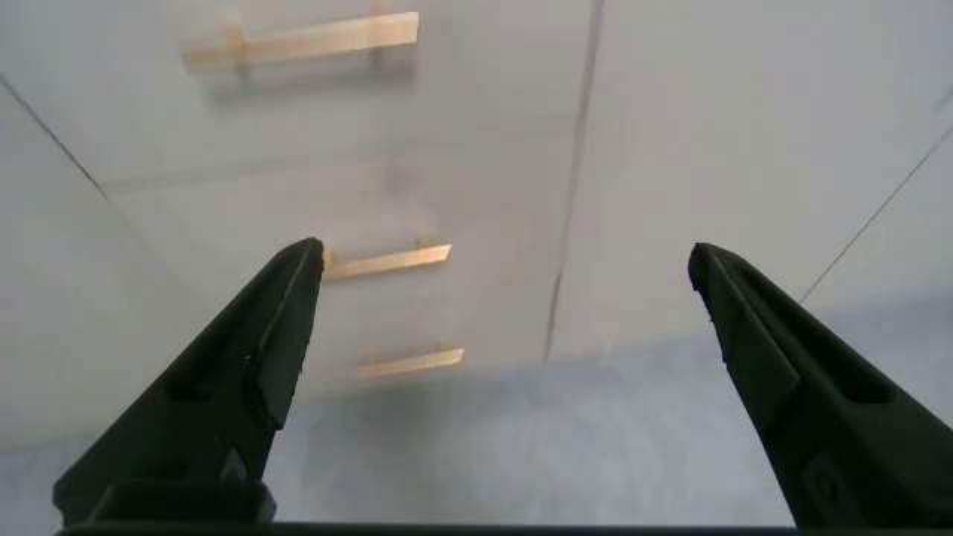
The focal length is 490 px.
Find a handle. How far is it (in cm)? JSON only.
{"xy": [384, 30], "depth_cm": 34.9}
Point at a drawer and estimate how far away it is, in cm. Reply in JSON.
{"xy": [478, 195], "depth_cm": 50.8}
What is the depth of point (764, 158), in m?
0.563
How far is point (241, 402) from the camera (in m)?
0.082
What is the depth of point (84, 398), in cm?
67.6
